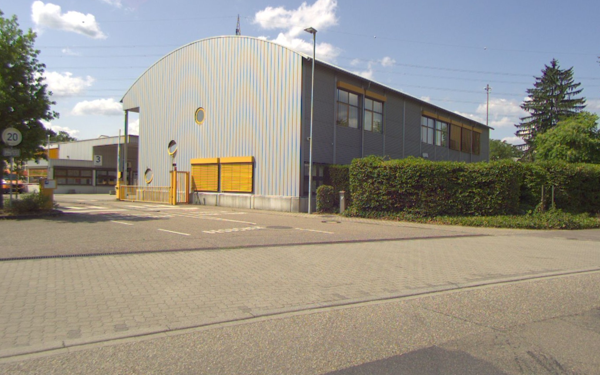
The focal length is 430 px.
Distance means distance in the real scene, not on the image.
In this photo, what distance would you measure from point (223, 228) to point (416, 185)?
352 inches

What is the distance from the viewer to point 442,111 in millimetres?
35373

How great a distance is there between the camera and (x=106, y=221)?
516 inches

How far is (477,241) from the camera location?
11.7 m

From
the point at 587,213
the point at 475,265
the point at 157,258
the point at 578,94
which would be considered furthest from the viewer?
the point at 578,94

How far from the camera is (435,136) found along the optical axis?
35.2 metres

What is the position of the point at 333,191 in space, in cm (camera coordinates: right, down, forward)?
(160, 20, 2066)

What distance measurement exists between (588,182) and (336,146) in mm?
11357

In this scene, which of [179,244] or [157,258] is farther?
[179,244]

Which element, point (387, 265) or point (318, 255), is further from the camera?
point (318, 255)

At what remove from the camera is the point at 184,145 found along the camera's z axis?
26273 millimetres

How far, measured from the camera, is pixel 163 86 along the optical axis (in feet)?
90.3

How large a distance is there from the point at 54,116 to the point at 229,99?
10.1 m

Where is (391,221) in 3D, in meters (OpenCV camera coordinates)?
(3.36, 1.22, 16.10)

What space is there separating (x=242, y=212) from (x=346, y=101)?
9.55 meters

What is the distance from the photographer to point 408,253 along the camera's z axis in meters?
9.32

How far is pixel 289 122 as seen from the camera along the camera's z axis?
2093 centimetres

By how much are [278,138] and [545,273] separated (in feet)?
48.5

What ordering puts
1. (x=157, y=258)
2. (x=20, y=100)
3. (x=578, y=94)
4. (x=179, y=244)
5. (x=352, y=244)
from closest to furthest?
(x=157, y=258) < (x=179, y=244) < (x=352, y=244) < (x=20, y=100) < (x=578, y=94)

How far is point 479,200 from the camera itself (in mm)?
17308

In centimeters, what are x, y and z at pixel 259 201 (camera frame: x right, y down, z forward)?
(-206, 70, 2188)

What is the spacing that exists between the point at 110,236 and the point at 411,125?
2464cm
